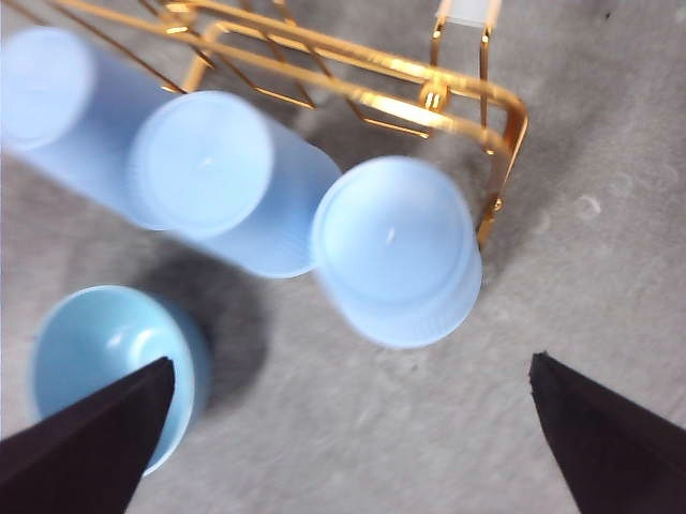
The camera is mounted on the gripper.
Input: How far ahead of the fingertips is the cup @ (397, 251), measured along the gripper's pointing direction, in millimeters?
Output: 51 millimeters
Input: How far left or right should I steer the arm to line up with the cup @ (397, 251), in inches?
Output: 0.6 inches to the right
